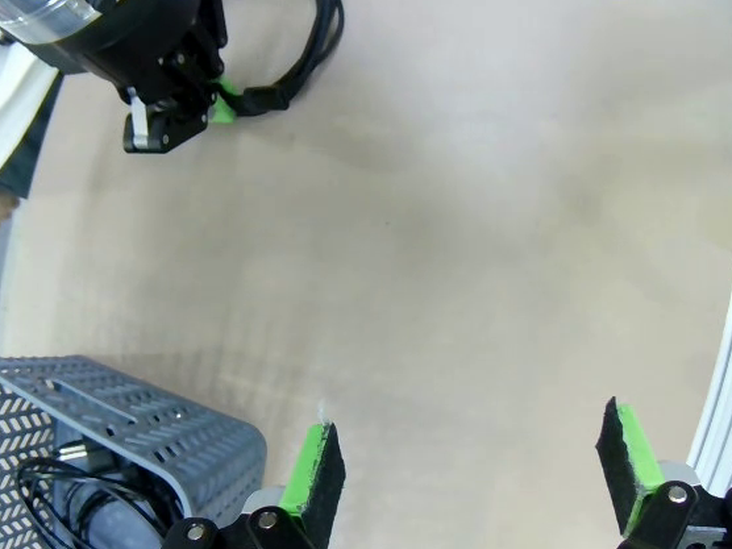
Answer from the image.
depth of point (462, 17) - 31.6cm
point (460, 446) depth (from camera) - 30.1cm
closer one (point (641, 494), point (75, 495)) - point (641, 494)
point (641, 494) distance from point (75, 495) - 44.2cm
